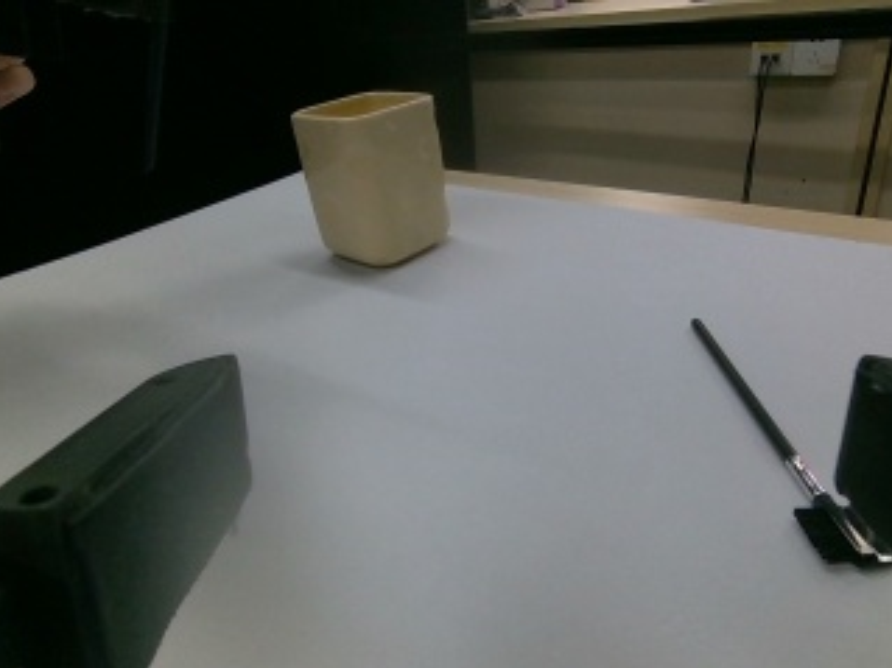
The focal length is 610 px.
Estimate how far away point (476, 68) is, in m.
1.711
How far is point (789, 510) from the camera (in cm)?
21.9
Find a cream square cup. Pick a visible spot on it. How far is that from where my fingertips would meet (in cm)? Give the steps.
Where the fingertips would meet: pixel (533, 369), depth ≈ 11.2 cm
Cream square cup: pixel (370, 143), depth ≈ 40.0 cm
Forward = object depth − fingertip depth = 40.0 − 11.2 = 28.8 cm
Right of the fingertips ≈ -8.5 cm
Down from the fingertips ≈ -13.2 cm
Straight-line distance = √(forward² + right² + down²) = √(28.8² + (-8.5)² + (-13.2)²) = 32.8 cm
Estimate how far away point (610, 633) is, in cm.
18.7
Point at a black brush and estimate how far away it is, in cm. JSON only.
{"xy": [845, 543], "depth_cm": 20.0}
